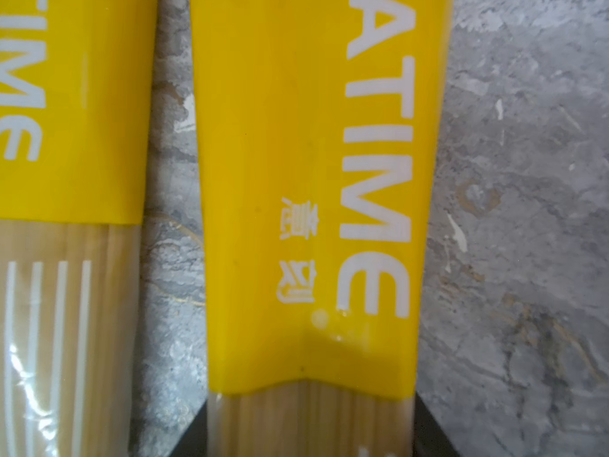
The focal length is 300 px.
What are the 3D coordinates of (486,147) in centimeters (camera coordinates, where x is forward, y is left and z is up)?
(10.1, -6.2, 2.6)

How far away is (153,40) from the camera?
0.101 meters

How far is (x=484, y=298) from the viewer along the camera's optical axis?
0.336ft

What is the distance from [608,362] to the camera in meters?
0.100

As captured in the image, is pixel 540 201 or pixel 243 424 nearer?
pixel 243 424

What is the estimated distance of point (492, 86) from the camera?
10.0 cm

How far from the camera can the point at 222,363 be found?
63 millimetres

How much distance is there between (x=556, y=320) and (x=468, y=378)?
0.113 feet

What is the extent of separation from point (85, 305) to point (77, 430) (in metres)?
0.034

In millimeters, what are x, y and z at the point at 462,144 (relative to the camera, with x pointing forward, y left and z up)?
(102, -54, 27)

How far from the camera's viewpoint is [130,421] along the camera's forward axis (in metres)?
0.107

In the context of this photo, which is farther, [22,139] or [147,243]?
[147,243]

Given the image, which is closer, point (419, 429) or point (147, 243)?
point (419, 429)

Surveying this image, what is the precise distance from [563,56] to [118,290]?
0.164m

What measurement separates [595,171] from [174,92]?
148mm

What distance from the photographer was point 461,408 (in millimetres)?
104

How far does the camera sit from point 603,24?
0.097 meters

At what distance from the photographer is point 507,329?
10.2cm

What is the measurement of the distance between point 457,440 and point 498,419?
1.5 cm

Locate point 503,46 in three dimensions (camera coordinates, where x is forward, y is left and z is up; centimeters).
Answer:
(10.0, -6.8, 5.9)

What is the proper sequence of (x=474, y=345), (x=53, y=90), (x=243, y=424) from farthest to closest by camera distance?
1. (x=474, y=345)
2. (x=53, y=90)
3. (x=243, y=424)

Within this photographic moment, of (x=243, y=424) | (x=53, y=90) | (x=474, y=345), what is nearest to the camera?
(x=243, y=424)

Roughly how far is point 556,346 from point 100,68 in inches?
6.54
